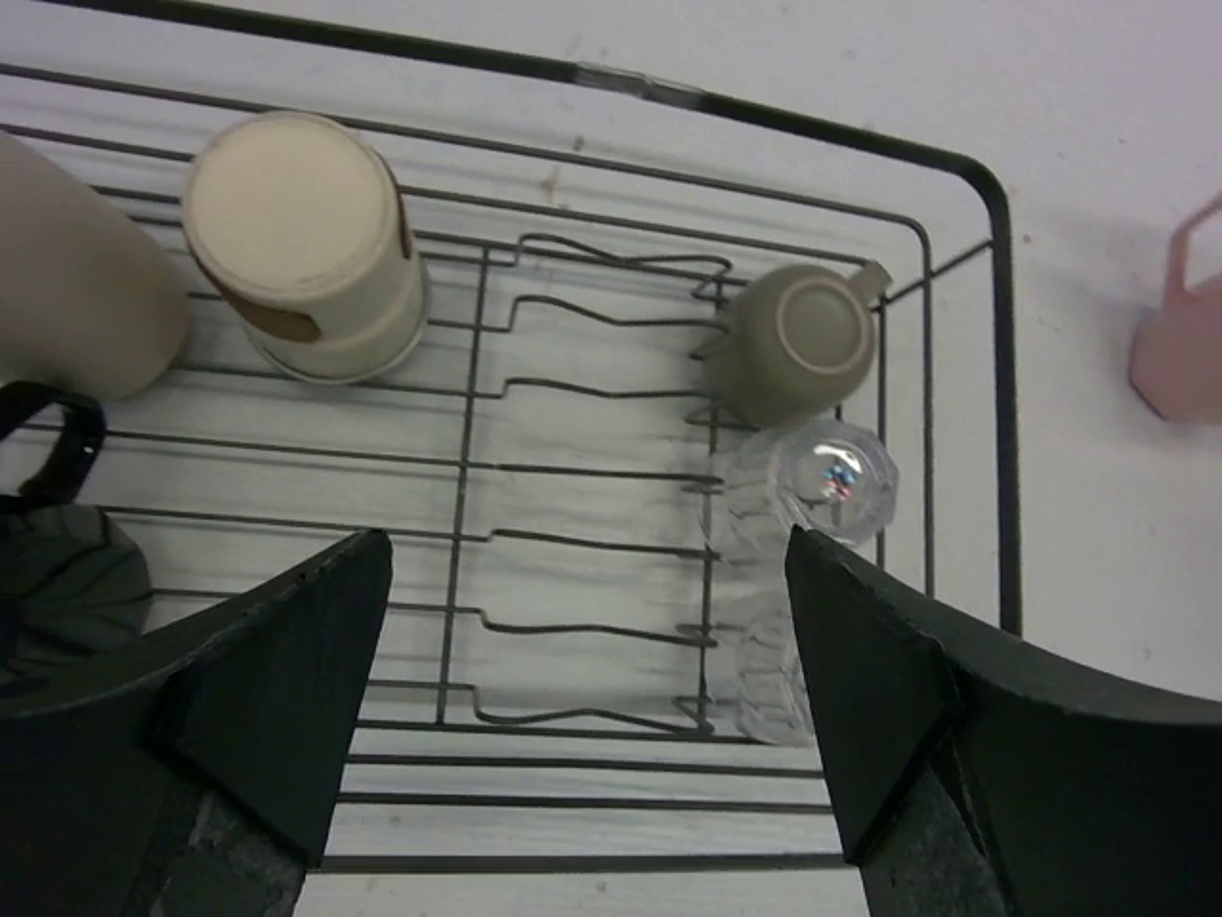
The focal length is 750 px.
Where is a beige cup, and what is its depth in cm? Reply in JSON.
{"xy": [294, 220], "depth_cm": 22.8}
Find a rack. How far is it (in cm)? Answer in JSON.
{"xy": [510, 449], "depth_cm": 34.1}
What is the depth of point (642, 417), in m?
0.355
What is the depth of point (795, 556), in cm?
13.5
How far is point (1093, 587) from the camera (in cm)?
38.5
